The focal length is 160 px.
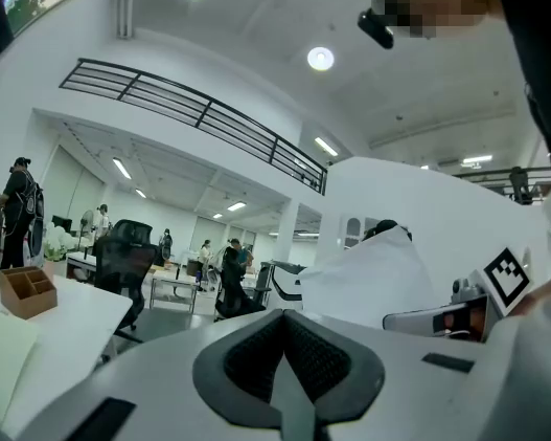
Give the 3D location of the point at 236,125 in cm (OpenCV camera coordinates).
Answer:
(-75.0, -185.3, 282.3)

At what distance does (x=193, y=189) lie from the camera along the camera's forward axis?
4.025 metres

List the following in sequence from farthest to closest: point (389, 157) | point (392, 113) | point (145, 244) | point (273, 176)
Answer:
point (389, 157) > point (392, 113) > point (273, 176) > point (145, 244)

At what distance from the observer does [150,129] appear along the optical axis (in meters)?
1.845

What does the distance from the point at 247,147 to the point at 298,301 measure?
9.227ft

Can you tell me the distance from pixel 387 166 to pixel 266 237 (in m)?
5.074

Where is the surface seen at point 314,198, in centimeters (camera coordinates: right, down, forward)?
(85.7, -49.6, 345.5)

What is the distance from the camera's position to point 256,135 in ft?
10.000

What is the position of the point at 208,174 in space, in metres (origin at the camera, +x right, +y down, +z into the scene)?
(-1.375, -0.962, 3.105)

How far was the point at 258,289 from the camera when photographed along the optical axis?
5.594ft

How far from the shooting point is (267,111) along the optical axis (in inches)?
129.33

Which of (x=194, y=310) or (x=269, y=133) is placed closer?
(x=194, y=310)

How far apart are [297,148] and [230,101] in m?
1.735

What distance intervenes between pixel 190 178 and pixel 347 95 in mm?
4684

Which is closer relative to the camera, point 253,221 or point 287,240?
point 287,240

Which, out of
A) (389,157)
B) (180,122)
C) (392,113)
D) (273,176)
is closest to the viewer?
(180,122)

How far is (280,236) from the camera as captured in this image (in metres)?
3.028

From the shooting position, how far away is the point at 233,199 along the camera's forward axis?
4335 millimetres

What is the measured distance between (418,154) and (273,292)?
7027 mm

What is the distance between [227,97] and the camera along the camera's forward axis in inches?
109.12

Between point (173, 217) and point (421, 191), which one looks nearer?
point (421, 191)

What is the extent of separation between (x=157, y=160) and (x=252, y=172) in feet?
7.064

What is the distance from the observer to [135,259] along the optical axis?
944 millimetres
